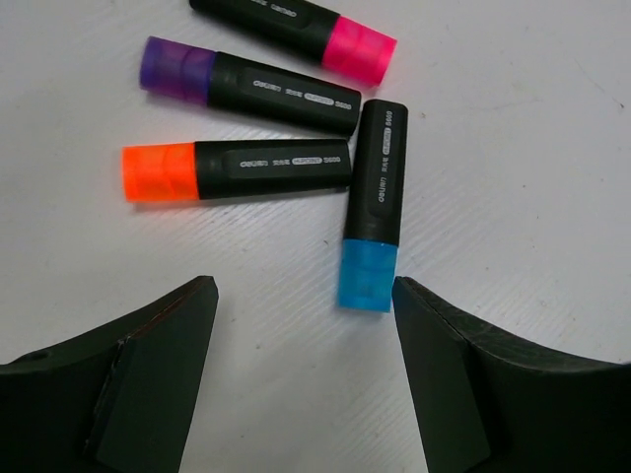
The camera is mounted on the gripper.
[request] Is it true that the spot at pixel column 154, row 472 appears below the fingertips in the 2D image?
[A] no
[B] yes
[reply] [B]
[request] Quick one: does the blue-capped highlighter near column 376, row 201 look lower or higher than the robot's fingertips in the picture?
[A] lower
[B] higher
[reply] [B]
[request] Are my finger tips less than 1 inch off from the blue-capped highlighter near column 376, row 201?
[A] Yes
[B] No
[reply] [B]
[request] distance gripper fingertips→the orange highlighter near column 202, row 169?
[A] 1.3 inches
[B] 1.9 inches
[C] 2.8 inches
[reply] [C]
